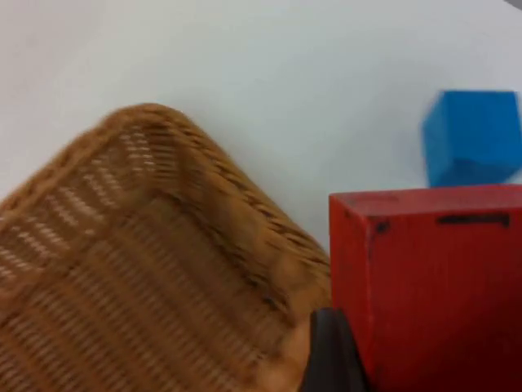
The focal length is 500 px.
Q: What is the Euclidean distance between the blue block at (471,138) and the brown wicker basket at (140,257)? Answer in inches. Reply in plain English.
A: It comes to 9 in.
